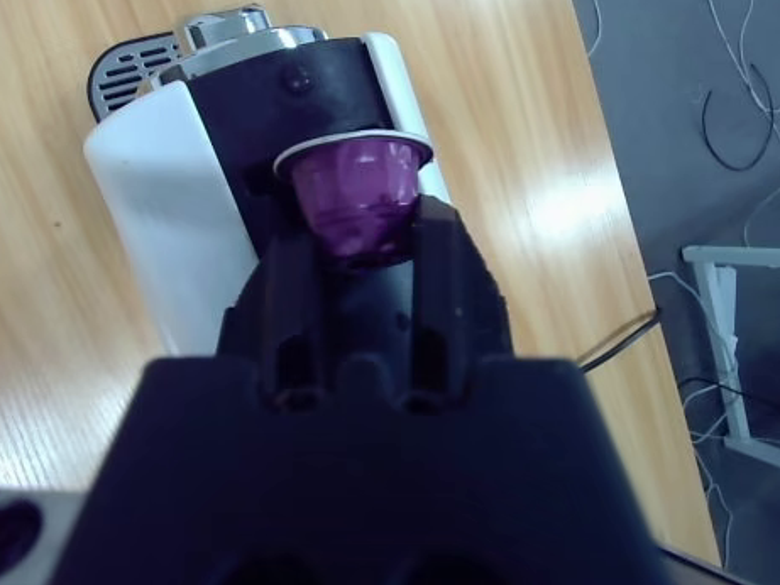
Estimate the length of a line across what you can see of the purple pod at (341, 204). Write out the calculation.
Real size ~ 2.8 cm
Endpoints: (328, 253), (361, 132)
Size in the image = sqrt((361 - 328)**2 + (253 - 132)**2) = 125 px
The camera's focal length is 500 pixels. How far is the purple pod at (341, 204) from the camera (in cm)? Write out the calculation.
Depth = focal length * real size / size in the image = 500 * 2.8 / 125 = 11.2 cm
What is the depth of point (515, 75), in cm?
42.5
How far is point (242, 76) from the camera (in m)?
0.118
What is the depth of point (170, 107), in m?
0.116
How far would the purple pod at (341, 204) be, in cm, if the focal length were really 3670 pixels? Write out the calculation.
Depth = focal length * real size / size in the image = 3670 * 2.8 / 125 = 82.2 cm
